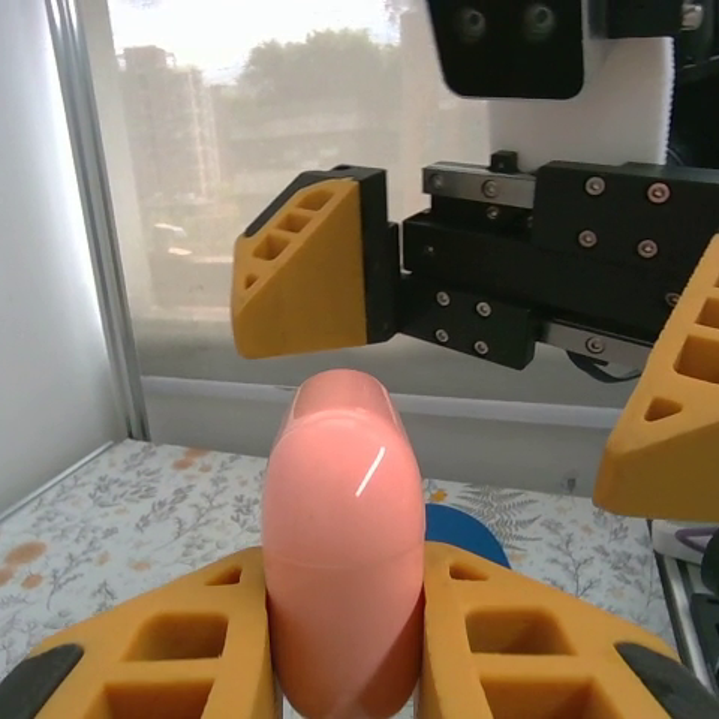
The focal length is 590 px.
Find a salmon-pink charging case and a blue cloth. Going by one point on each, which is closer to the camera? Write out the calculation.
Salmon-pink charging case: at (343, 501), depth ≈ 7.0 cm
Blue cloth: at (453, 528), depth ≈ 56.5 cm
Depths: 7.0 < 56.5
Closer to the camera: salmon-pink charging case
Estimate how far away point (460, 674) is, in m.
0.061
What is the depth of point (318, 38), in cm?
71.4
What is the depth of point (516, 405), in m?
0.786
